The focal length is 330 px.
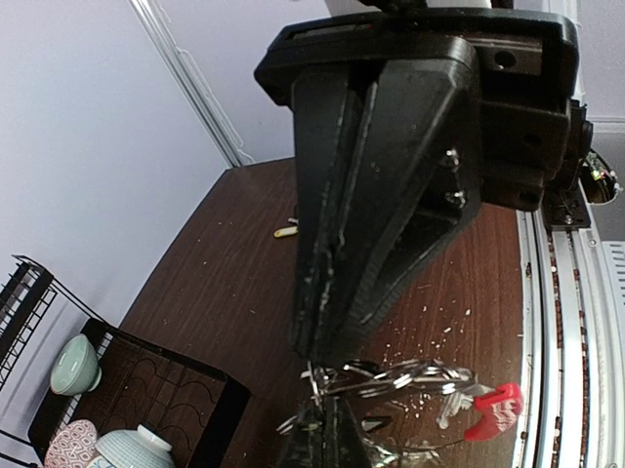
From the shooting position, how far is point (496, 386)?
282 millimetres

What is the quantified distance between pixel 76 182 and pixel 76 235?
0.339ft

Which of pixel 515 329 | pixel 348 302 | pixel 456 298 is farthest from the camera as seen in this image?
pixel 456 298

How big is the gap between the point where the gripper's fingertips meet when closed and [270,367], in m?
0.331

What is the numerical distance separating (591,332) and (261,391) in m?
0.396

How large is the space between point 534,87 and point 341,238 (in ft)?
0.217

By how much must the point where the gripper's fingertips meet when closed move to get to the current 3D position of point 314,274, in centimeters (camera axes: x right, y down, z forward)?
(-0.3, -4.5, -1.5)

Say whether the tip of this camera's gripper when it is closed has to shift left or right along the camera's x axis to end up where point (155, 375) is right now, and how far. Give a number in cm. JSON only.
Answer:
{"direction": "left", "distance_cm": 25.5}

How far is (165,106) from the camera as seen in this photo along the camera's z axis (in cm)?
69.6

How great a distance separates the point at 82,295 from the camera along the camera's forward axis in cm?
52.1

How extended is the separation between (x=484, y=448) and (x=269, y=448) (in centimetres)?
23.2

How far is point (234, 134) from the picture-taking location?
851 millimetres

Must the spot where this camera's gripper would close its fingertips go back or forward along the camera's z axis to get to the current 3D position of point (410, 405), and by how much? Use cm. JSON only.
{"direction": "forward", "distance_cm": 21.2}

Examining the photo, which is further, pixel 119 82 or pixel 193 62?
pixel 193 62

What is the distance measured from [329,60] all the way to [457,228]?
6.5cm

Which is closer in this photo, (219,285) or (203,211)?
(219,285)

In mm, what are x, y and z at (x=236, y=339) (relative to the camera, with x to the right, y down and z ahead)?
(-123, 139, 451)

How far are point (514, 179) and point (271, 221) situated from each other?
54.7 centimetres

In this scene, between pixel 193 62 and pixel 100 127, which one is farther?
pixel 193 62

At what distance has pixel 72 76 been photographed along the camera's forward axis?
1.554 ft

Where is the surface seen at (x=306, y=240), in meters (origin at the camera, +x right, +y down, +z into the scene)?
(-0.004, -0.001, 0.080)

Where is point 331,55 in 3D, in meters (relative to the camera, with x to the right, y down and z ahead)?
(0.003, -0.051, 0.079)

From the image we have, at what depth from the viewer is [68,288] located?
1.627 feet

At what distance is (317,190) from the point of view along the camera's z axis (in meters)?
0.078

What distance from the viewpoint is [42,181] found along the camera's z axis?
447mm

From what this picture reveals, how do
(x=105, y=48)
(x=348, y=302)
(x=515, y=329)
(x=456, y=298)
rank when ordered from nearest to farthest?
(x=348, y=302) → (x=515, y=329) → (x=456, y=298) → (x=105, y=48)

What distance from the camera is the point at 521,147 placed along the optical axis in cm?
8.5
